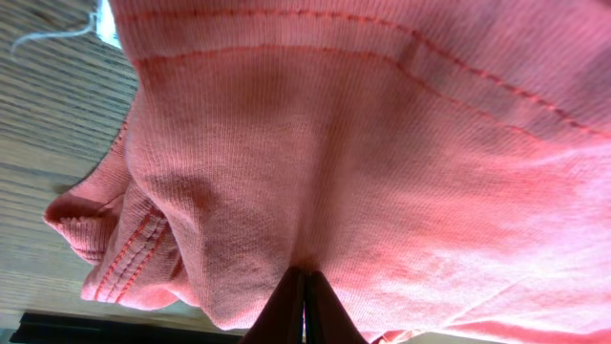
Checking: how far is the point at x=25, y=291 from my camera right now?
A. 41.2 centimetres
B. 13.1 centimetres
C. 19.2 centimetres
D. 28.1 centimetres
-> C. 19.2 centimetres
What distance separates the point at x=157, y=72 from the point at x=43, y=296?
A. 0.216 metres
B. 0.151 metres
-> A. 0.216 metres
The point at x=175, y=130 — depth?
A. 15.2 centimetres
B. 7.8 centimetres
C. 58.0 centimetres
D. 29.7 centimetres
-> B. 7.8 centimetres
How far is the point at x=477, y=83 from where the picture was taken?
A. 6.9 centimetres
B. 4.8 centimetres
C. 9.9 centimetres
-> A. 6.9 centimetres
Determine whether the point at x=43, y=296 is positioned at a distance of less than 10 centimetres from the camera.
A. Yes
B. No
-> B. No
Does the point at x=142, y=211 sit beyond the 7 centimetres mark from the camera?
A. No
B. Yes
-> B. Yes
